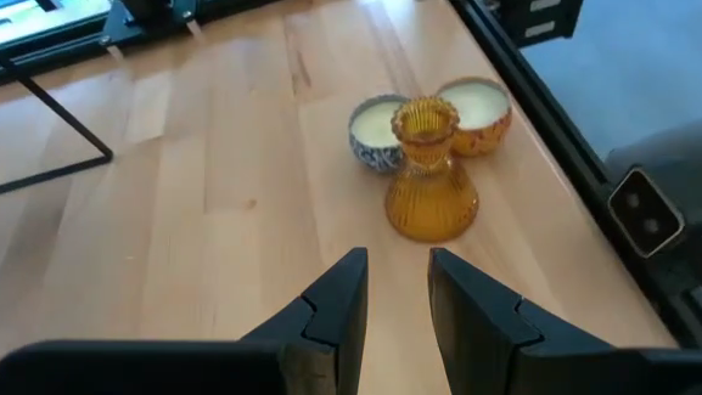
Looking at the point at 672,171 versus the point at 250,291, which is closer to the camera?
the point at 672,171

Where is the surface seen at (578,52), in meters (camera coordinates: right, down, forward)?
(0.884, -0.563, 1.496)

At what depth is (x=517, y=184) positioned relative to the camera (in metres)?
0.291

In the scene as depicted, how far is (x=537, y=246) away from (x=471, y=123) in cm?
10.0

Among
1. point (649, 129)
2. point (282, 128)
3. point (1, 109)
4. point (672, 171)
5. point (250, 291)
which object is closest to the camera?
point (672, 171)

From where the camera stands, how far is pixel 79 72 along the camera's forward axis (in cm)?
50.9

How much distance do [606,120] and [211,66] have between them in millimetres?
1318

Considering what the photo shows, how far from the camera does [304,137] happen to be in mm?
363

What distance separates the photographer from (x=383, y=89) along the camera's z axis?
37.7 cm

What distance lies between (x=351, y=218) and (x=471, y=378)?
233 mm

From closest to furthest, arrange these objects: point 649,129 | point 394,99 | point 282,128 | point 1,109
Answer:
point 394,99 < point 282,128 < point 1,109 < point 649,129

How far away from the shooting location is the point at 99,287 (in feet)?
1.038

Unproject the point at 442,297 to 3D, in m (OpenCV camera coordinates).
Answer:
(0.021, 0.023, 0.088)

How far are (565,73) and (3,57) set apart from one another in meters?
1.607

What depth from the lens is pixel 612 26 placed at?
154.3 cm

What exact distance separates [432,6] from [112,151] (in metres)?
0.377

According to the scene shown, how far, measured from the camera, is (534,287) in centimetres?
24.7

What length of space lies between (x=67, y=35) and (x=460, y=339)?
66.1 cm

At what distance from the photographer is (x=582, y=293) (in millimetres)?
239

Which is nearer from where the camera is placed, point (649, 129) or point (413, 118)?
point (413, 118)

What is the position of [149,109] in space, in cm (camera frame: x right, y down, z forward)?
(-22.2, -9.6, 43.5)

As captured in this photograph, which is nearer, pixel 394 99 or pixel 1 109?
pixel 394 99

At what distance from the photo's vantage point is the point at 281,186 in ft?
1.100
